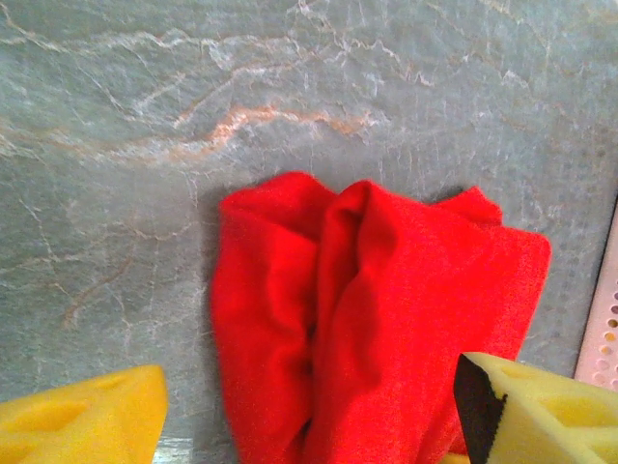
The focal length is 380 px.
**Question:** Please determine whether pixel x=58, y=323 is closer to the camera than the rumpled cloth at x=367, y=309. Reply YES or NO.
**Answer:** YES

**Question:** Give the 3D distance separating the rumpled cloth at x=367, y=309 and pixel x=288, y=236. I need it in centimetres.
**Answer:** 4.3 centimetres

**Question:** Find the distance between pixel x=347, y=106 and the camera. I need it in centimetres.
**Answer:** 18.3 centimetres

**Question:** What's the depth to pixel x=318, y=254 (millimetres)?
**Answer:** 161 millimetres

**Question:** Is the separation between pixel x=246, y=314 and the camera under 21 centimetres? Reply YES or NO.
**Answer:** YES

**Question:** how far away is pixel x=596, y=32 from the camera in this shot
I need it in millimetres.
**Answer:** 340 millimetres

